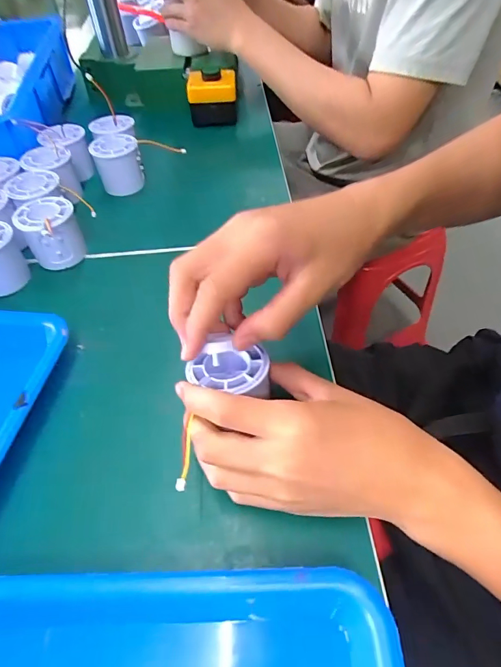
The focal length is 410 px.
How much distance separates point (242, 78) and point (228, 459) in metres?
0.650

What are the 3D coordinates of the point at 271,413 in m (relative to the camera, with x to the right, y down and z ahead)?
(0.012, 0.045, 0.230)

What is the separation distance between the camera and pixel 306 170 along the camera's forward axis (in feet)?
2.946

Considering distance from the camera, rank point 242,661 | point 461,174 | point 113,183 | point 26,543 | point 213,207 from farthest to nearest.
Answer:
1. point 213,207
2. point 113,183
3. point 461,174
4. point 26,543
5. point 242,661

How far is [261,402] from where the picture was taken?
235mm

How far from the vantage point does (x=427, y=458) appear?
23.5 cm

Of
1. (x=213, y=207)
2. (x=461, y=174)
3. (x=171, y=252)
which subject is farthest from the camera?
(x=213, y=207)

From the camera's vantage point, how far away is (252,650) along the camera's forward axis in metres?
0.221

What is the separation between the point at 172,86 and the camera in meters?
0.629

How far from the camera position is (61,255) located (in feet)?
1.339

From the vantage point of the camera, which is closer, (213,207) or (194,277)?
(194,277)

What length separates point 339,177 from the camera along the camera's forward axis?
78.1 centimetres

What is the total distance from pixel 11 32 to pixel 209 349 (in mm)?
834

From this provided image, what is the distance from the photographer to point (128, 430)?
0.321 m

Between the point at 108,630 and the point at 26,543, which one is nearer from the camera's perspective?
the point at 108,630

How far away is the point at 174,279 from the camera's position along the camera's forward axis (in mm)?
255

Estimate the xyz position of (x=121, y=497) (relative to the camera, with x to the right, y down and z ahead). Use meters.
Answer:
(-0.089, 0.114, 0.284)

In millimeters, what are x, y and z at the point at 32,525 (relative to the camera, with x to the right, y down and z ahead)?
(-142, 125, 266)

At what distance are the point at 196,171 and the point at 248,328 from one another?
1.192 ft

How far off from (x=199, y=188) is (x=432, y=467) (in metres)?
0.441

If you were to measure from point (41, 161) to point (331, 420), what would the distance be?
44.1 centimetres

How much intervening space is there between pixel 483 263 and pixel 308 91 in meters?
0.643

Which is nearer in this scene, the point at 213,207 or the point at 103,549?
the point at 103,549
